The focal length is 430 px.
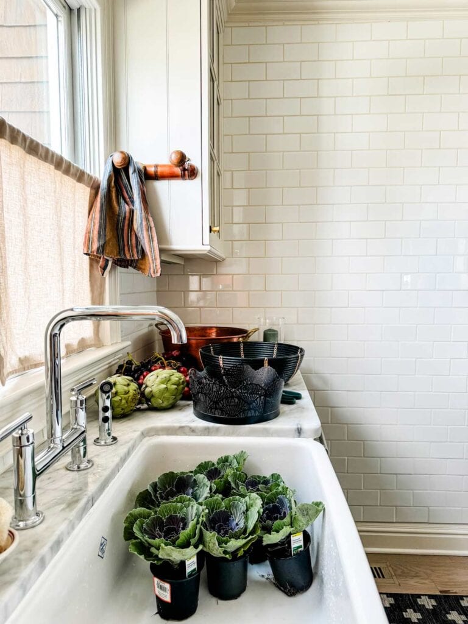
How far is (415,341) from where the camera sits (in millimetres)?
2125

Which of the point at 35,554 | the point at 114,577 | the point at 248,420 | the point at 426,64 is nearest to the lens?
the point at 35,554

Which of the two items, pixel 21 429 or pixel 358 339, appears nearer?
pixel 21 429

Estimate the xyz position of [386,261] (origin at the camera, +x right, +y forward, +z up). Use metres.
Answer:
(0.74, 2.11, 0.25)

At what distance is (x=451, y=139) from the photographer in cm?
205

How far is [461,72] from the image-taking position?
2.02 meters

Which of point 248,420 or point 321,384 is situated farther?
point 321,384

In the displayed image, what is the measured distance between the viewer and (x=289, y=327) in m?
2.16

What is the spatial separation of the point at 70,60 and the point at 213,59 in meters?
0.53

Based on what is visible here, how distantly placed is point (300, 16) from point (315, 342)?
1.55 meters

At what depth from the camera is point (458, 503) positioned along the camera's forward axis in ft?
7.07

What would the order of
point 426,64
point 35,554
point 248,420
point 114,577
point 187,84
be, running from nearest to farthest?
point 35,554 → point 114,577 → point 248,420 → point 187,84 → point 426,64

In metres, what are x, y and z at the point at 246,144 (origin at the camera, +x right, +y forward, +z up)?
(0.06, 2.11, 0.82)

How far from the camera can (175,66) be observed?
4.72 ft

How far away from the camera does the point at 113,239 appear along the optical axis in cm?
131

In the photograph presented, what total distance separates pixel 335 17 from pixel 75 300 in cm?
182

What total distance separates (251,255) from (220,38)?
977 millimetres

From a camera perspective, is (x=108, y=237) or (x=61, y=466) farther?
(x=108, y=237)

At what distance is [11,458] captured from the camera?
2.91 ft

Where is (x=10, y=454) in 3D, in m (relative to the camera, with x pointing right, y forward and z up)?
(-0.46, 0.89, -0.29)

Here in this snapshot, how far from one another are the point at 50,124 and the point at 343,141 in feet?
4.53

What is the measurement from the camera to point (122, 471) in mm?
944

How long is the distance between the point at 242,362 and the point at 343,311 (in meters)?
0.95
